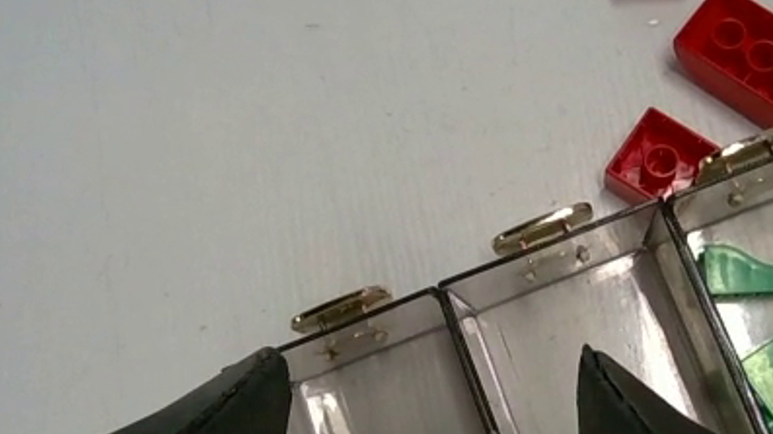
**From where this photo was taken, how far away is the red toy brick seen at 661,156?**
30.2 centimetres

